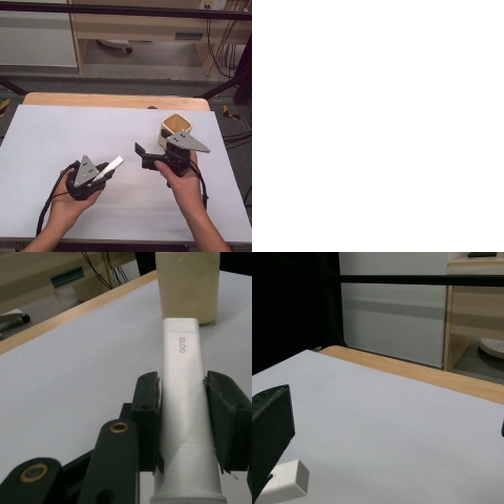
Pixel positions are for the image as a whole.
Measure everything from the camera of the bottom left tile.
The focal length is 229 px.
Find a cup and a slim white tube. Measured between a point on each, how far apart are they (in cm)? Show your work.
Cup: at (189, 283), depth ≈ 29.9 cm
Slim white tube: at (184, 382), depth ≈ 8.9 cm
Offset across the image ≈ 12.9 cm
Depth offset = 29.9 − 8.9 = 21.0 cm
Distance = √(offset across the image² + depth offset²) = √(12.9² + 21.0²) = 24.6 cm
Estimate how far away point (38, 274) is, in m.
1.268
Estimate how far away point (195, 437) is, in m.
0.077
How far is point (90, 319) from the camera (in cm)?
40.8
